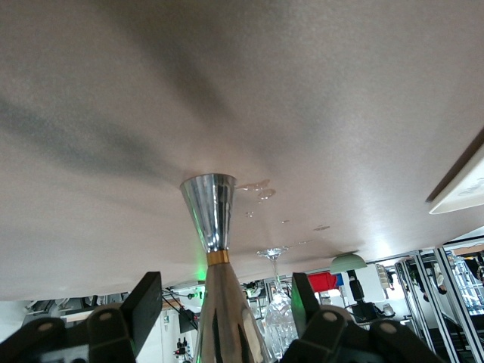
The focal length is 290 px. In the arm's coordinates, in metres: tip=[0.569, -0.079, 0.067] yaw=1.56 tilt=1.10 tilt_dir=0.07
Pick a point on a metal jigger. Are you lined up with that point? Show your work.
Metal jigger: at (231, 338)
Where the gripper would land if it went straight down: (226, 295)
Error right in the image ~ -0.001 m
Error up in the image ~ 0.001 m
Image right, in the arm's axes = (cos(yaw), sin(yaw)) = (cos(1.56), sin(1.56)) = (0.011, 1.000)
Image up, in the arm's axes = (-sin(yaw), cos(yaw)) = (-1.000, 0.011)
Move = error right * image right + error up * image up = -0.001 * (0.011, 1.000) + 0.001 * (-1.000, 0.011) = (-0.001, -0.001) m
Target = tip + move = (0.569, -0.079) + (-0.001, -0.001) = (0.568, -0.080) m
Distance to move = sqrt((-0.001)**2 + (-0.001)**2) = 0.001 m
Lined up (within 0.02 m)? 0.001 < 0.02, so yes
